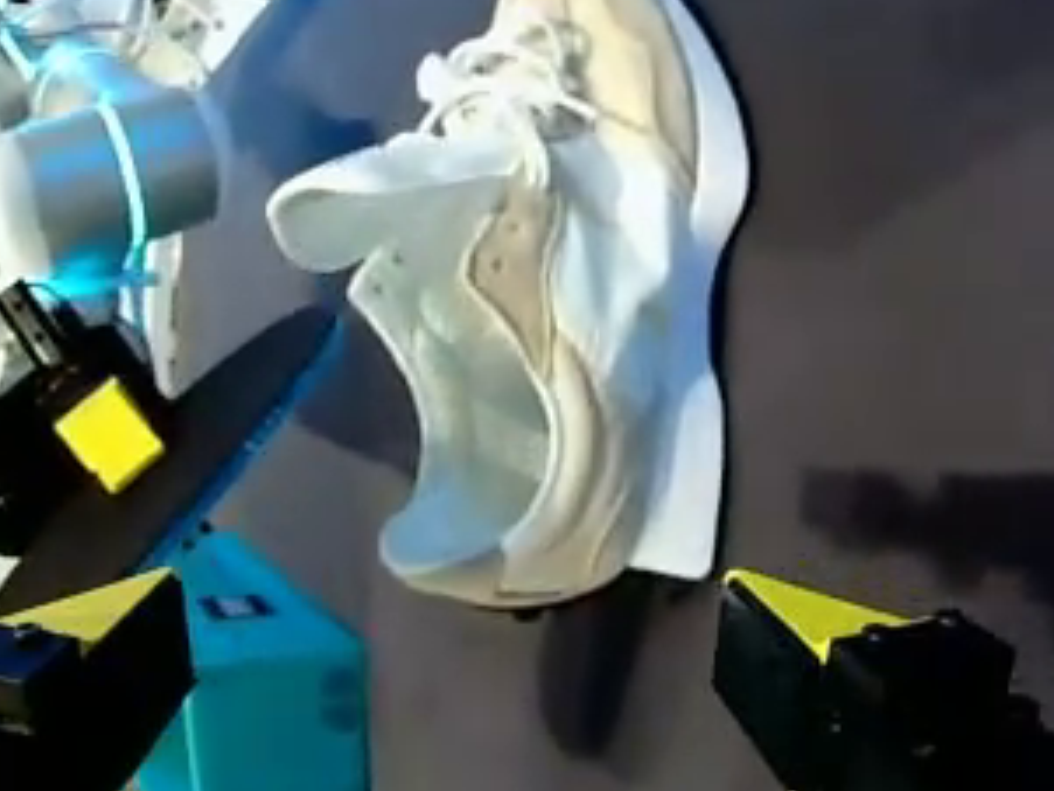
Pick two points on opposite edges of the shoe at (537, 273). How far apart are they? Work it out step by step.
Physical size ≈ 14.9 cm
Edges: (375, 329), (740, 205)
Size in pixels = √((740 - 375)² + (329 - 205)²) = 385 px
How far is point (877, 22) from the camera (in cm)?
22.3
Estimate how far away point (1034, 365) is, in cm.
17.3
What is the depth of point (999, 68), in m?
0.184
